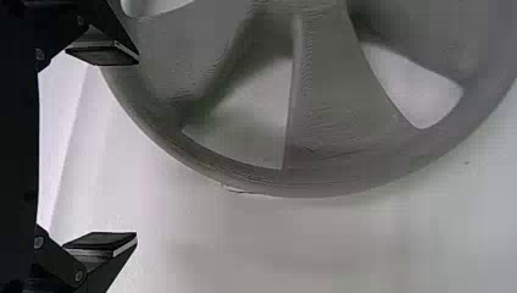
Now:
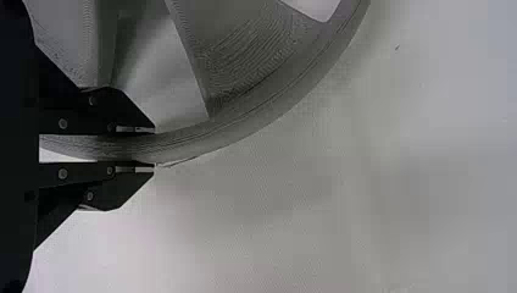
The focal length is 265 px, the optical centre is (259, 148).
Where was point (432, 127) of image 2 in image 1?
[475, 249]
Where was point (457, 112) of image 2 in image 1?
[505, 246]
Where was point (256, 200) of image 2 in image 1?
[290, 248]
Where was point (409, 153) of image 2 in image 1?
[445, 263]
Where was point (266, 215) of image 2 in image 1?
[294, 265]
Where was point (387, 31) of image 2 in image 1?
[463, 146]
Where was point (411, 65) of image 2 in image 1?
[475, 185]
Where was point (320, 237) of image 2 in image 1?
out of view
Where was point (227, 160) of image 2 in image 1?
[278, 201]
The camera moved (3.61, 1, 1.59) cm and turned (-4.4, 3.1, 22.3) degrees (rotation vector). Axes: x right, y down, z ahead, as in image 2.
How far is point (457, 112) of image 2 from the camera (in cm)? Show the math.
Match in image 1: (505, 246)
Lens distortion: small
Corrected for the turn = (505, 246) rotated by (4.4, -3.1, -22.3) degrees = (491, 129)
Parallax in x = 491 - 457 = 34 px
Pixels from centre = 491 - 259 = 232 px
Depth = (focal length · move right - pixels from centre · move ahead) / parallax = (265 · 3.61 - 232 · 1.59) / 34 = (956.65 - 368.88) / 34 = 587.77 / 34 = 17.3 cm
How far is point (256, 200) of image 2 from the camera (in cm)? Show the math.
Match in image 1: (290, 248)
Lens distortion: small
Corrected for the turn = (290, 248) rotated by (4.4, -3.1, -22.3) degrees = (306, 209)
Parallax in x = 306 - 256 = 50 px
Pixels from centre = 306 - 259 = 47 px
Depth = (focal length · move right - pixels from centre · move ahead) / parallax = (265 · 3.61 - 47 · 1.59) / 50 = (956.65 - 74.73) / 50 = 881.92 / 50 = 17.6 cm
